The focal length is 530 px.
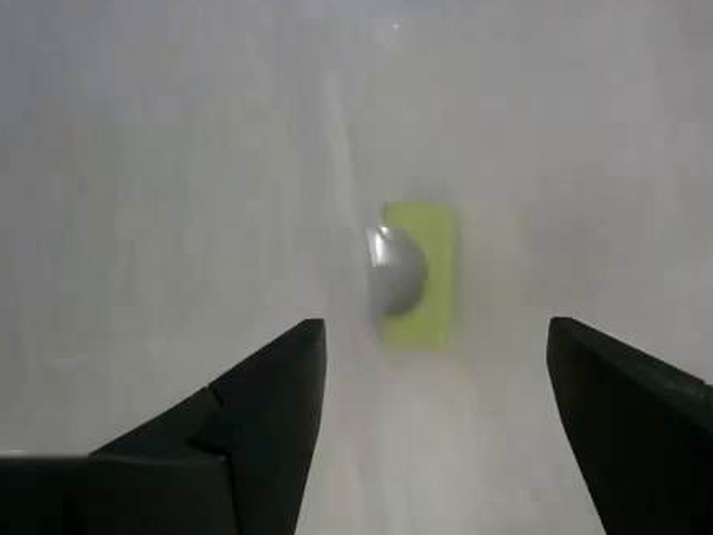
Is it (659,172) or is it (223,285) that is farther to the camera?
(223,285)

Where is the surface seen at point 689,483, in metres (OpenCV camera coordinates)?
(0.041, 0.027, 0.063)

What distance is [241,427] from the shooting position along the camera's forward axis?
0.066 meters

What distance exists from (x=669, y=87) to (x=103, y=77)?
0.919ft

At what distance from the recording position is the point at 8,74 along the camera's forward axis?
11.70 inches

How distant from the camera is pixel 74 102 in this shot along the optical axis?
0.290 meters

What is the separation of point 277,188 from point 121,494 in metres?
0.235

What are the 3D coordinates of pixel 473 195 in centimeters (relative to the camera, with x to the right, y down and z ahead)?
(5.6, -3.4, 24.9)

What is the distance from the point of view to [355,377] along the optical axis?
0.865 ft

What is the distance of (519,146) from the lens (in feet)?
0.801

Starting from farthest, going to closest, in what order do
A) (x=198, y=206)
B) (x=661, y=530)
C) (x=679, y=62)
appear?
(x=198, y=206) → (x=679, y=62) → (x=661, y=530)

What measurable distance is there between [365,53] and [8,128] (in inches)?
7.76

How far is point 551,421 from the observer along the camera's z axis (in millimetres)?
245

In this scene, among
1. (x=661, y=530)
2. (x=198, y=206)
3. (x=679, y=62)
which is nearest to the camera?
(x=661, y=530)

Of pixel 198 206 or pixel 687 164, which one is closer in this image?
pixel 687 164

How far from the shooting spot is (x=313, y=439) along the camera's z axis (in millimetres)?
97

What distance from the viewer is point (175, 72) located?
27.8 centimetres

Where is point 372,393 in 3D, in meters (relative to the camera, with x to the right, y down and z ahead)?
(0.008, 0.061, 0.262)

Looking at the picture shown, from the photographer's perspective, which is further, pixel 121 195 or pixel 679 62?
pixel 121 195

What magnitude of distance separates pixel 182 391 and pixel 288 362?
218mm

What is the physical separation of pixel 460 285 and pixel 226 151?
0.135 metres

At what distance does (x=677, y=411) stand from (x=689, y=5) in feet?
0.784

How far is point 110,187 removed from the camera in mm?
287
